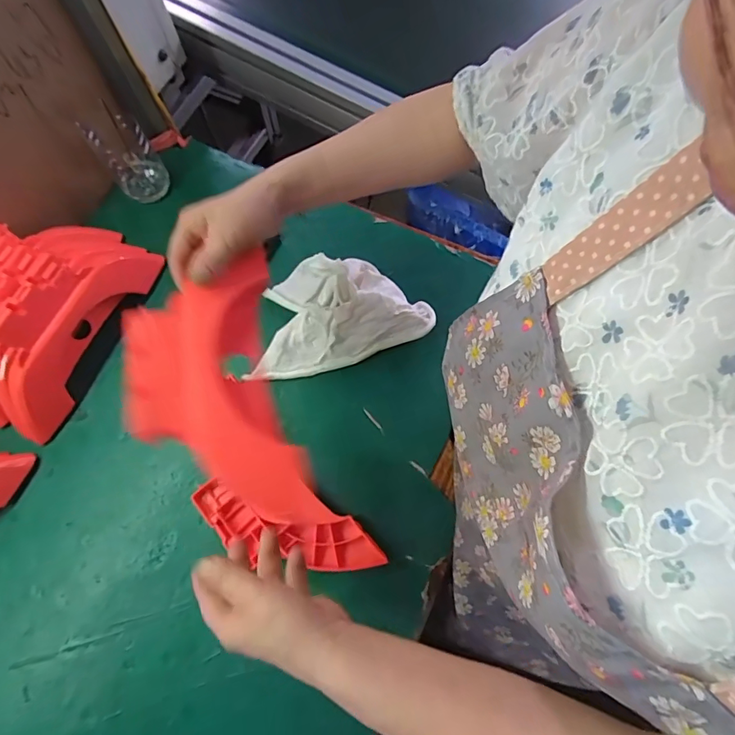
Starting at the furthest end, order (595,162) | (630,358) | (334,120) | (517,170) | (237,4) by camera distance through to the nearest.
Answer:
1. (237,4)
2. (334,120)
3. (517,170)
4. (595,162)
5. (630,358)

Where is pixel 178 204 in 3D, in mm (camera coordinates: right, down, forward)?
(-257, -221, 614)

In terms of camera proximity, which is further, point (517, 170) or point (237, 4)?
point (237, 4)

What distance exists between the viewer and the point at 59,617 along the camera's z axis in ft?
1.464

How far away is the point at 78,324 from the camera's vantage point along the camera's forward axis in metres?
0.509

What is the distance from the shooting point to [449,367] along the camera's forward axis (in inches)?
13.18

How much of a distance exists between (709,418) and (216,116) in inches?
58.82

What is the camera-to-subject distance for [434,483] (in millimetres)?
493

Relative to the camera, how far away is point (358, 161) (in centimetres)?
38.6

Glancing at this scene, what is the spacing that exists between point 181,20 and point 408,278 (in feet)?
1.600

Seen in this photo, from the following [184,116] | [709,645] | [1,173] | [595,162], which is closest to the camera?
[709,645]

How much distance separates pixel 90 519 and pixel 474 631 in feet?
1.397

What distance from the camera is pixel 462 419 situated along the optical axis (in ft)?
1.032

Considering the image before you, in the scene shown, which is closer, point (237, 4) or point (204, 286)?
point (204, 286)

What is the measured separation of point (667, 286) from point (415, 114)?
0.269m

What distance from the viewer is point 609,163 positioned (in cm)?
21.4

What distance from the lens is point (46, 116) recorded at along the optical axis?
48.3cm

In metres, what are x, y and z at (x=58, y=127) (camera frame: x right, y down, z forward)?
(-0.340, -0.264, 0.496)

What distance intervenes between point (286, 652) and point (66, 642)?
31.0 cm

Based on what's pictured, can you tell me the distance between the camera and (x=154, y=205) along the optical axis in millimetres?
611

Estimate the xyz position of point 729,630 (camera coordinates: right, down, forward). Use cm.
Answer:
(12.4, 9.0, 15.5)

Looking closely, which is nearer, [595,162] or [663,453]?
[663,453]

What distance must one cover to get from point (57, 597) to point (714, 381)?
22.47 inches
